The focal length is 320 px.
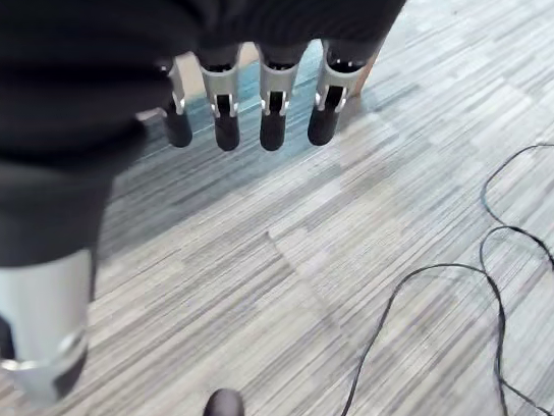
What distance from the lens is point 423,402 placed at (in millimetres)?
543

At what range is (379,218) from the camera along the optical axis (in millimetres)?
715

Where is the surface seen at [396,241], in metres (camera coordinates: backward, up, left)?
(-0.690, -0.071, -0.256)

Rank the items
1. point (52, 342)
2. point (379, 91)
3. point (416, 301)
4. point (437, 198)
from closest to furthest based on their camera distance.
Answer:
point (52, 342) < point (416, 301) < point (437, 198) < point (379, 91)

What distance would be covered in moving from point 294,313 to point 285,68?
51.7cm

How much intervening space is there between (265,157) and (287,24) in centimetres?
69.7

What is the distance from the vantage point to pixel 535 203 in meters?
0.770

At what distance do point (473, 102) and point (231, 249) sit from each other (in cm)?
79.4

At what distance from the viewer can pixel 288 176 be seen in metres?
0.748

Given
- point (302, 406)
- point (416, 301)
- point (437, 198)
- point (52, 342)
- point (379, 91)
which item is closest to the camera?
point (52, 342)

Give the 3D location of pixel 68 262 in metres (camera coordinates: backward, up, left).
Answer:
(-0.087, -0.015, 0.058)

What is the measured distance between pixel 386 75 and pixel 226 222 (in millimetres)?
644

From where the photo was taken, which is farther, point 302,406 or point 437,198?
point 437,198

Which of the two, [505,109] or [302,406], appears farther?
[505,109]

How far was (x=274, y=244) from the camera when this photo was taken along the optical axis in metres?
0.658

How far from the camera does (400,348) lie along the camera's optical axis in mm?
581

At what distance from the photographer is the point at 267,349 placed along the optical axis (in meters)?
0.555

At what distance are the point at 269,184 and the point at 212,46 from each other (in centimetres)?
65.3

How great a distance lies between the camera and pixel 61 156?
0.199 feet

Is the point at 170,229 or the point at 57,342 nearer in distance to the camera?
the point at 57,342

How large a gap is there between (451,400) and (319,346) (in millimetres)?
237

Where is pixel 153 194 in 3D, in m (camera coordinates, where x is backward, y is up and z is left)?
(-0.687, 0.030, 0.270)

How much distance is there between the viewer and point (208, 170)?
2.406ft
